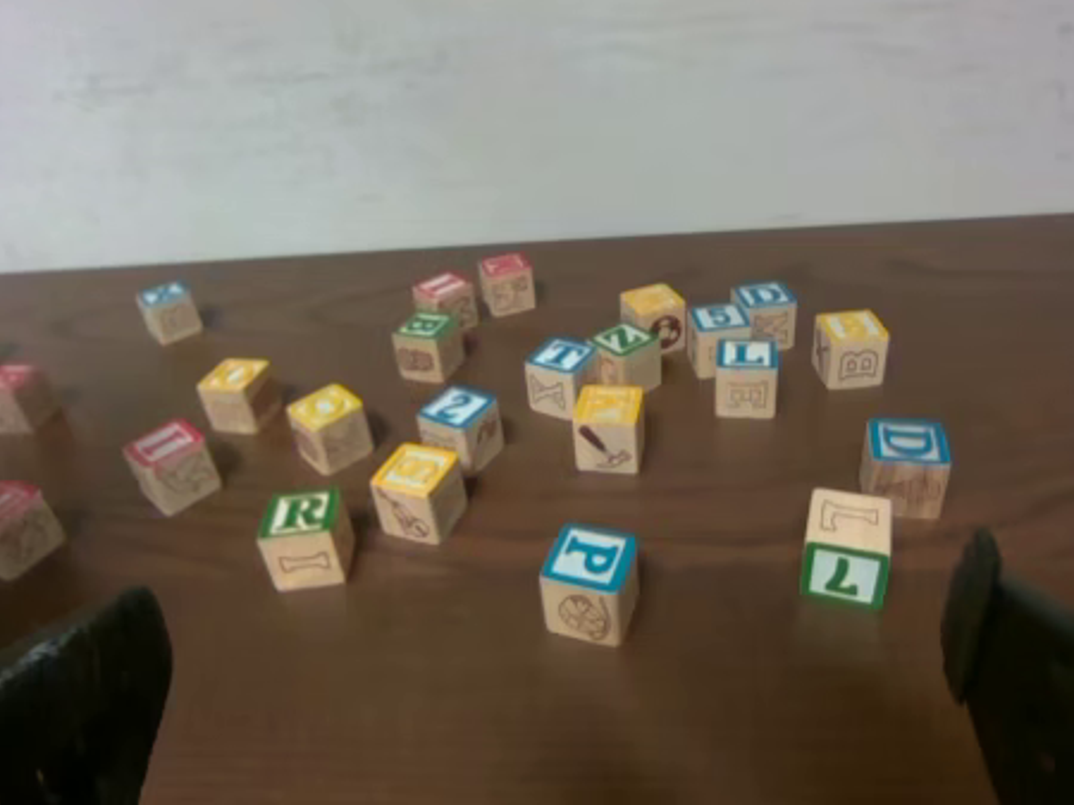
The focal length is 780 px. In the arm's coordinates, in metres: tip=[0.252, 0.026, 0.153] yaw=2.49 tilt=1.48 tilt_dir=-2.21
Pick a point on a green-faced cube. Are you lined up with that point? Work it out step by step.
Green-faced cube: pixel (843, 572)
Spot straight below the gripper: below the picture
Error right in the picture ≈ 0.091 m
Error up in the picture ≈ 0.149 m
Picture right, in the arm's axes = (cos(yaw), sin(yaw)) = (cos(2.49), sin(2.49)) = (-0.795, 0.606)
Picture up, in the arm's axes = (-sin(yaw), cos(yaw)) = (-0.606, -0.795)
Move = error right * picture right + error up * picture up = 0.091 * (-0.795, 0.606) + 0.149 * (-0.606, -0.795) = (-0.163, -0.063) m
Goal = tip + move = (0.252, 0.026) + (-0.163, -0.063) = (0.089, -0.037) m
Distance to move = sqrt((-0.163)^2 + (-0.063)^2) = 0.175 m
Lined up (within 0.02 m)? 0.175 >= 0.02, so no
